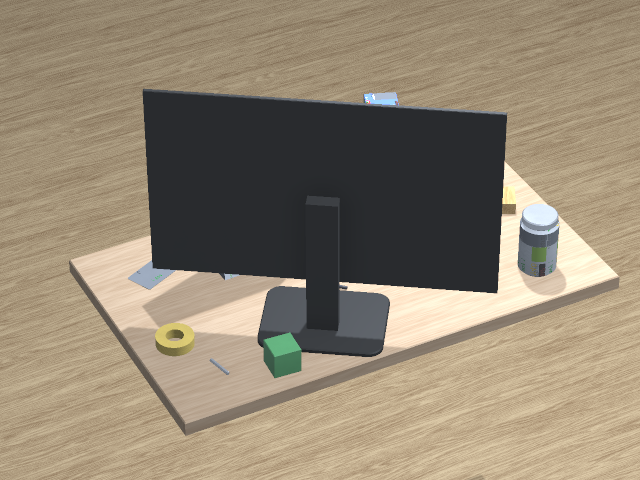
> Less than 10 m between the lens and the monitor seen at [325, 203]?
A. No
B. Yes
B
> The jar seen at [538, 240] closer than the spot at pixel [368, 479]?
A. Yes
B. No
A
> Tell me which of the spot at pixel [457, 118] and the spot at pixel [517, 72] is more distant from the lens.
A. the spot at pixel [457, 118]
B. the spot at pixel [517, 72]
B
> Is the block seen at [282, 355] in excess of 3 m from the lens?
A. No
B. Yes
B
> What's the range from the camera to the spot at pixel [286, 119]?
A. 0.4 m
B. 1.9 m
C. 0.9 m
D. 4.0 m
D
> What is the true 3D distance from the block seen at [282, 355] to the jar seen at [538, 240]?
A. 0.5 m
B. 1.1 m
A
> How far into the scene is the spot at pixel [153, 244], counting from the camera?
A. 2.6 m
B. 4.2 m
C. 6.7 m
B
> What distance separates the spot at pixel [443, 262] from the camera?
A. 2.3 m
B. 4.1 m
B
